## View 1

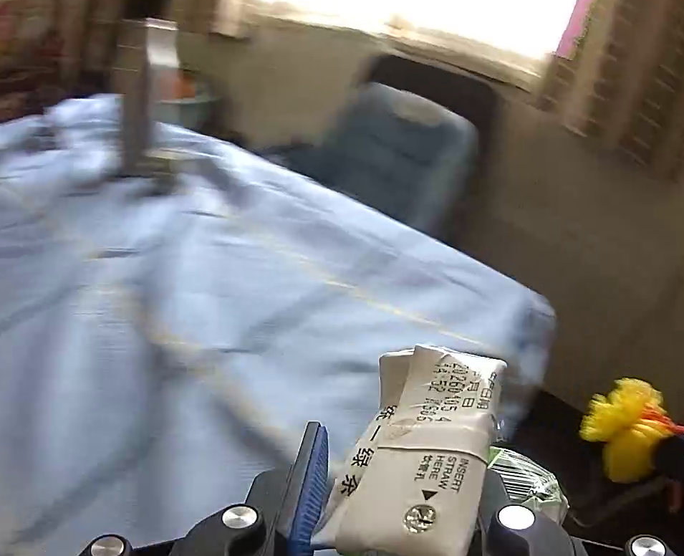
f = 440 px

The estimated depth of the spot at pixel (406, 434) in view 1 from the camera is 3.4 inches.
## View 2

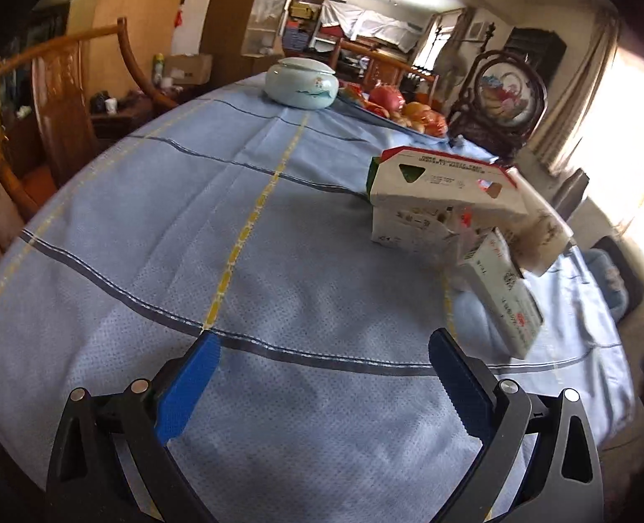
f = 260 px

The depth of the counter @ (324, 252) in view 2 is 7.1 inches.
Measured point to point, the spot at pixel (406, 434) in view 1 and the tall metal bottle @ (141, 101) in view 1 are 20.0 inches apart.
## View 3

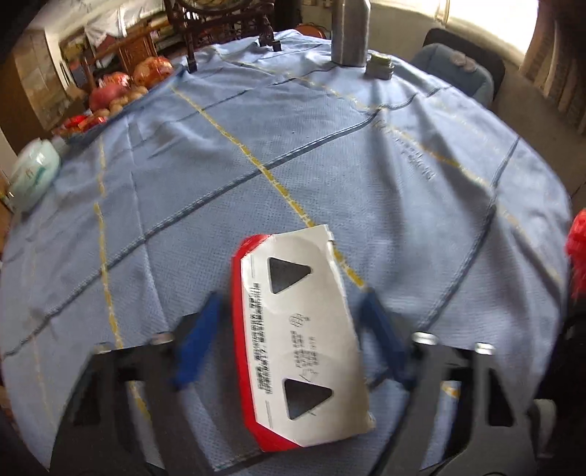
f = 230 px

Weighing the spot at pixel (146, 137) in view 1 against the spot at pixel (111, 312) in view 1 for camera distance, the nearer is the spot at pixel (111, 312) in view 1.
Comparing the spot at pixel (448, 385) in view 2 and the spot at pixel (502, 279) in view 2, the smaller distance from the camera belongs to the spot at pixel (448, 385) in view 2.
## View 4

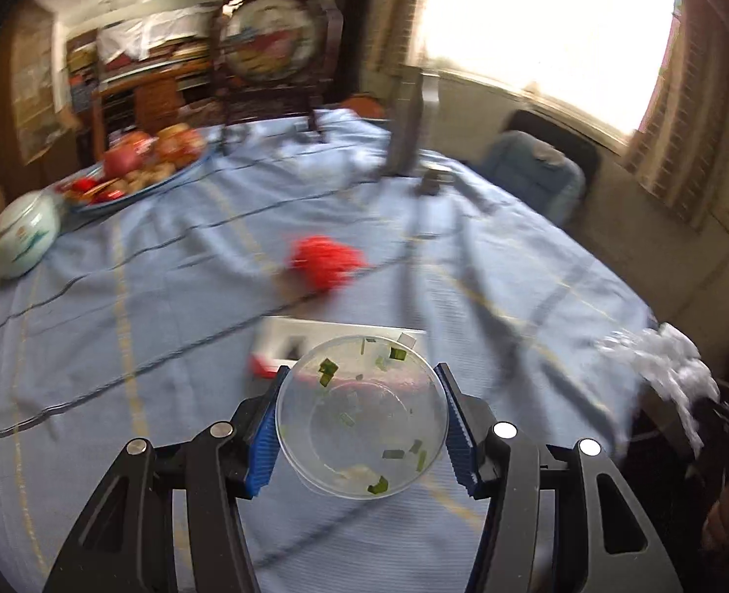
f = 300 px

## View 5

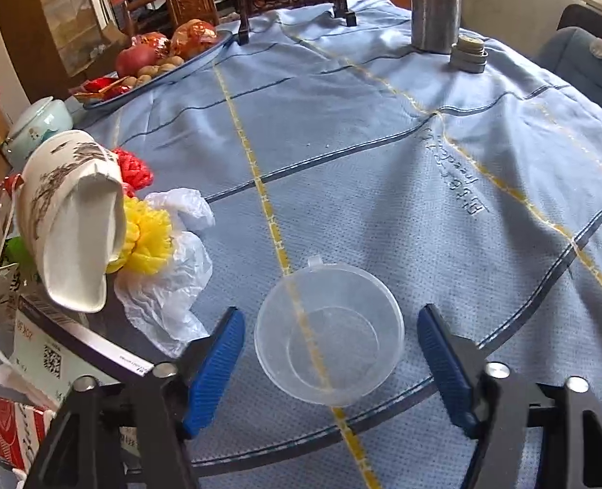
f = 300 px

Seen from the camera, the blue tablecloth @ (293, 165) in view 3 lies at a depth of 7.0 inches.
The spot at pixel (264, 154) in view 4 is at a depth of 19.6 inches.
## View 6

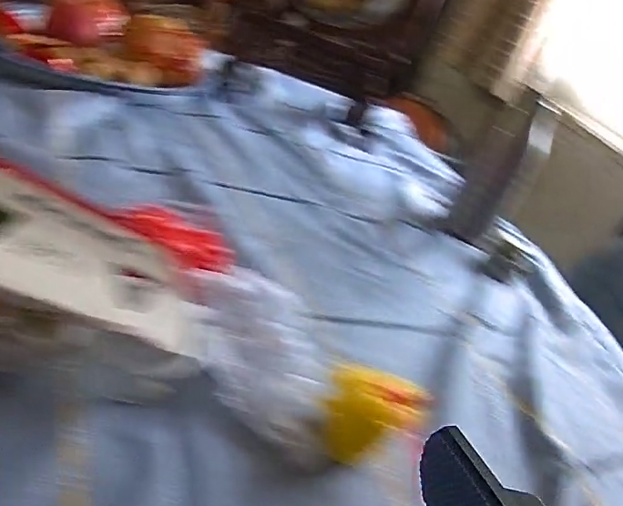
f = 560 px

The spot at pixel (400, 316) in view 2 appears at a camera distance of 6.3 inches.
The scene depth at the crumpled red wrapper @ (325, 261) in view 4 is 10.1 inches.
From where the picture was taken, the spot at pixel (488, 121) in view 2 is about 20.8 inches away.
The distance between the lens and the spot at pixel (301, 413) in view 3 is 2.9 inches.
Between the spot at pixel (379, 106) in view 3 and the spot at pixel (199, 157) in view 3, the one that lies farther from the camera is the spot at pixel (379, 106) in view 3.
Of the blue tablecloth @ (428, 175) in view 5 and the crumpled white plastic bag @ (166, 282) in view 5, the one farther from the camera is the blue tablecloth.
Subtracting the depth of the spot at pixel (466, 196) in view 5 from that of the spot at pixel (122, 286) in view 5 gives -1.0 inches.
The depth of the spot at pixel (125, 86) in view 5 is 15.0 inches.
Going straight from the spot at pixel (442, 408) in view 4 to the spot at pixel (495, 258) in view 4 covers 11.6 inches.
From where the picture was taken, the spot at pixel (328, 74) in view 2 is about 15.0 inches away.
